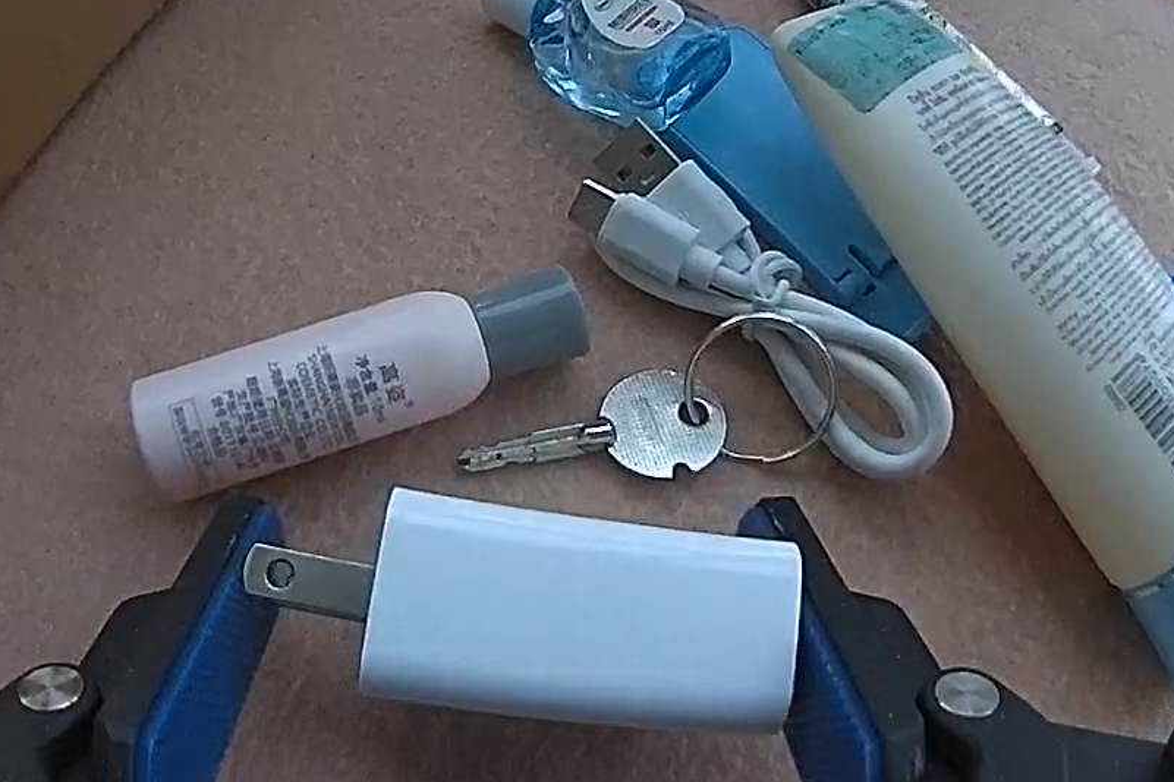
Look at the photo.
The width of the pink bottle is 0.8 inches.
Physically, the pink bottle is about 2.8 inches in length.
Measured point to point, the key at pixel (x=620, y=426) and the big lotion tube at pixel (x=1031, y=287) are 2.7 inches apart.
